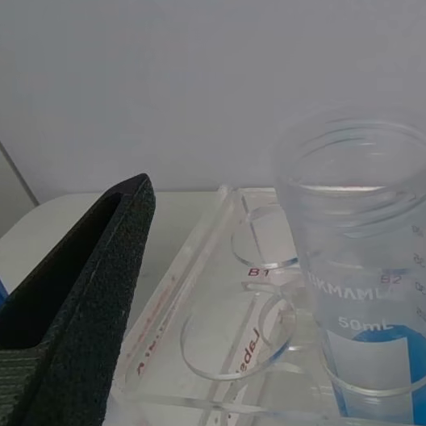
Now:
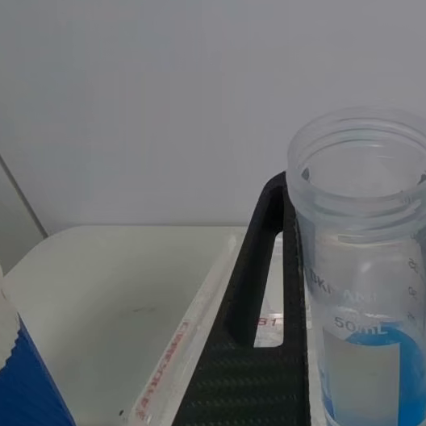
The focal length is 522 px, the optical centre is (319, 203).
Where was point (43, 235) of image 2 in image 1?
[34, 203]
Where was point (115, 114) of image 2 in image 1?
[102, 68]
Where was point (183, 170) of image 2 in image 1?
[176, 128]
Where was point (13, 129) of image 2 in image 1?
out of view
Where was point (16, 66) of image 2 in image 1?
out of view
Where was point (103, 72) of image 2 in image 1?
[87, 22]
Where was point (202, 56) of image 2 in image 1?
out of view
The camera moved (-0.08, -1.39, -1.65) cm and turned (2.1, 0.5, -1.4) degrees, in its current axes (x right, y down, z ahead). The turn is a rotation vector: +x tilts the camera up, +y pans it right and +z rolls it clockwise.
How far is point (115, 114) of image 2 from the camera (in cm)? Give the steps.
Match in image 1: (102, 68)
Lens distortion: small
With the camera's turn undone = (102, 68) rotated by (-2.1, -0.5, 1.4) degrees = (102, 83)
Parallax in y = 83 - 114 = -31 px
Pixels from centre = 83 - 203 = -120 px
Depth = (focal length · move down - pixels from centre · move ahead) / parallax = (522 · (-1.39) - (-120) · (-1.65)) / (-31) = (-725.58 - 198) / (-31) = -923.58 / (-31) = 29.8 cm
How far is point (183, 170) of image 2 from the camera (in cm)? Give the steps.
Match in image 1: (176, 128)
Lens distortion: small
With the camera's turn undone = (176, 128) rotated by (-2.1, -0.5, 1.4) degrees = (173, 144)
Parallax in y = 144 - 170 = -26 px
Pixels from centre = 144 - 203 = -59 px
Depth = (focal length · move down - pixels from centre · move ahead) / parallax = (522 · (-1.39) - (-59) · (-1.65)) / (-26) = (-725.58 - 97.35) / (-26) = -822.93 / (-26) = 31.7 cm
